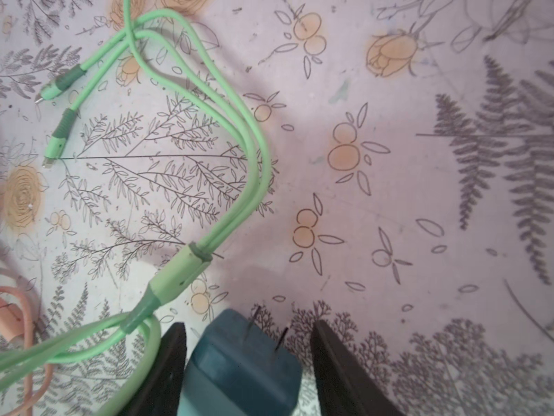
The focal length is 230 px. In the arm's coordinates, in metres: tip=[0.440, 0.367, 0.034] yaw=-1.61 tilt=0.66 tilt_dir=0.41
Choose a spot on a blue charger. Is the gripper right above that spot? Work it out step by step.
Blue charger: pixel (242, 374)
Going straight down, the gripper lands at: (246, 335)
Gap right in the picture ≈ 0.002 m
Gap up in the picture ≈ -0.008 m
Picture right, in the arm's axes = (cos(yaw), sin(yaw)) = (cos(-1.61), sin(-1.61)) = (-0.039, -0.999)
Picture up, in the arm's axes = (-sin(yaw), cos(yaw)) = (0.999, -0.039)
Move = gap right * picture right + gap up * picture up = 0.002 * (-0.039, -0.999) + (-0.008) * (0.999, -0.039) = (-0.008, -0.002) m
Target = tip + move = (0.440, 0.367) + (-0.008, -0.002) = (0.432, 0.365) m
Length of the move = sqrt((-0.008)^2 + (-0.002)^2) = 0.008 m
Lined up (within 0.02 m)? 0.008 < 0.02, so yes
